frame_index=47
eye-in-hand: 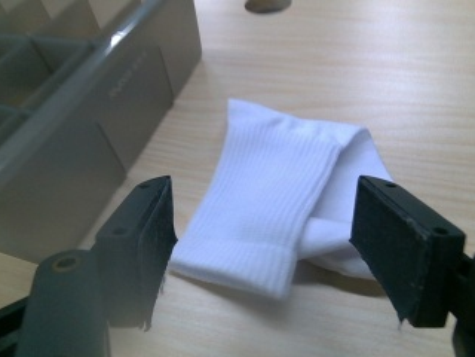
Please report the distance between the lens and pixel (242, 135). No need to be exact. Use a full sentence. Seen from the camera, pixel (242, 135) lies at a depth of 8 inches.
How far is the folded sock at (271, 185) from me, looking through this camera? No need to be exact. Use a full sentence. The camera is separated from the folded sock at (271, 185) by 7 inches.
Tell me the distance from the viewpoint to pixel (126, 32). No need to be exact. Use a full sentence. Pixel (126, 32) lies at roughly 7 inches from the camera.
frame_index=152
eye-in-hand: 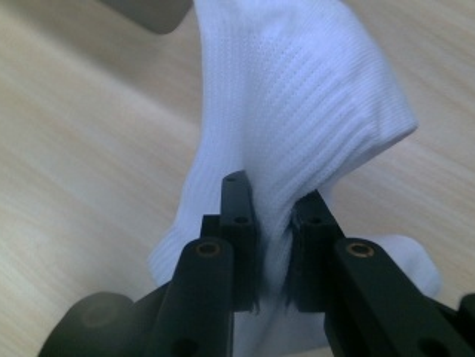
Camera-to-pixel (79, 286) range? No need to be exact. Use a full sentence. The z-distance from the camera to pixel (79, 286) is 7 inches.
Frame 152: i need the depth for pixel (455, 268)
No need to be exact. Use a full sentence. Pixel (455, 268) appears at a camera distance of 6 inches.
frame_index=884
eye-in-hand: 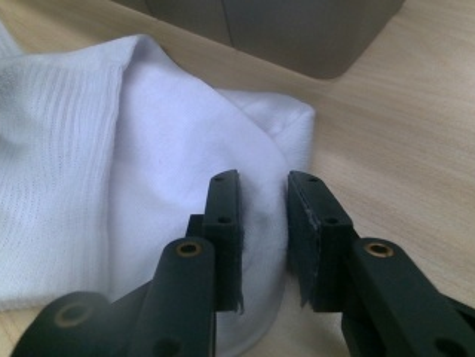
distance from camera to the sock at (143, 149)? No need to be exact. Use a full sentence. The sock at (143, 149) sits 5 inches from the camera.
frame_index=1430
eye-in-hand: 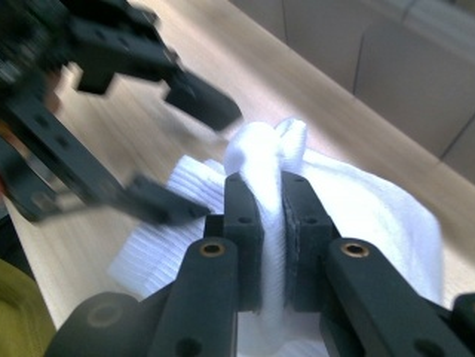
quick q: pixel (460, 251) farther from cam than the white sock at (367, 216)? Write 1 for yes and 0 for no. 1
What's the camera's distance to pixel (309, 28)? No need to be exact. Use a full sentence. The camera is separated from pixel (309, 28) by 7 inches.
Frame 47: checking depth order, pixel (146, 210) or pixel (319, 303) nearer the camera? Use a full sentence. Between pixel (146, 210) and pixel (319, 303), the one more in the foreground is pixel (146, 210).
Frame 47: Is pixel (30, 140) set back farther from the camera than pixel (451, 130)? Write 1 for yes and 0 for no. 0
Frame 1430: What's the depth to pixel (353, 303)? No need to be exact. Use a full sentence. The camera's distance to pixel (353, 303) comes out to 2 inches.
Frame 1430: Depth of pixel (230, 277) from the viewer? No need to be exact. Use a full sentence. In camera coordinates, pixel (230, 277) has a depth of 2 inches.
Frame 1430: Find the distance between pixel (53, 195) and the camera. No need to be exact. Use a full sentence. Along the camera's viewing axis, pixel (53, 195) is 4 inches out.
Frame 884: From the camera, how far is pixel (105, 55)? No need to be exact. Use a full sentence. From the look of it, pixel (105, 55) is 6 inches from the camera.
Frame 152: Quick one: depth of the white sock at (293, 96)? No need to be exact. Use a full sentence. From where the picture was taken, the white sock at (293, 96) is about 4 inches away.
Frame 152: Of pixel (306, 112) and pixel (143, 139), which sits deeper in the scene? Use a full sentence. Looking at pixel (306, 112) and pixel (143, 139), the one further back is pixel (143, 139).
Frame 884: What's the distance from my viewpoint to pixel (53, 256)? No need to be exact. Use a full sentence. The distance between the lens and pixel (53, 256) is 4 inches.
